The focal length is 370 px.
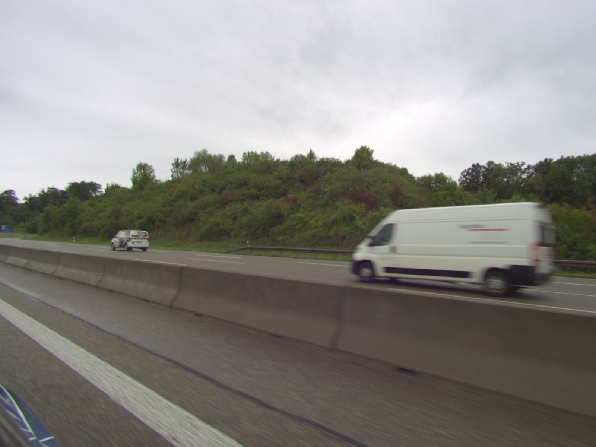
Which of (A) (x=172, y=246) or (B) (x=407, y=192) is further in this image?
(A) (x=172, y=246)

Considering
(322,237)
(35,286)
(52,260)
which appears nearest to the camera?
(35,286)

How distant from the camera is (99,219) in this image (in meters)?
76.8

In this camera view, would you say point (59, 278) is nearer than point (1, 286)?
No

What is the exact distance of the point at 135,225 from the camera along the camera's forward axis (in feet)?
201

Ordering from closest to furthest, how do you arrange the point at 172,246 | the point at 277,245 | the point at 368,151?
1. the point at 277,245
2. the point at 172,246
3. the point at 368,151

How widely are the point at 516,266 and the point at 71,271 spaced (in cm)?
1273

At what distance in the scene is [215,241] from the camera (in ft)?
149

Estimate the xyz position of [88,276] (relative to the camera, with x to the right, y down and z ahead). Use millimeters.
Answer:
(-5890, 1444, 10665)

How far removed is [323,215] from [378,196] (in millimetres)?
6173

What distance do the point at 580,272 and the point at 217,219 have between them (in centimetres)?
4118

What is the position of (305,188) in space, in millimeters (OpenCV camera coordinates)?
(971, -4423, 48455)

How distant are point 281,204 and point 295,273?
2647 cm

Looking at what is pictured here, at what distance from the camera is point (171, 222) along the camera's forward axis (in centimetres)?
5532

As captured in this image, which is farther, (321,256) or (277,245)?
(277,245)

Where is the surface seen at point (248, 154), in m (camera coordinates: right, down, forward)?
(-10.50, -14.13, 78.92)

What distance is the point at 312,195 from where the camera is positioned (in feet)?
149

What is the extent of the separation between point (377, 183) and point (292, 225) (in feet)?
34.4

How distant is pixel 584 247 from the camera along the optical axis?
27.2 feet

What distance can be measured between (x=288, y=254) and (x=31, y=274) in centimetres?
2102

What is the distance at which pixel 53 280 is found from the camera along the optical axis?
11576 mm

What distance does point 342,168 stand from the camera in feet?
159

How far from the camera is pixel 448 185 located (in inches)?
1549
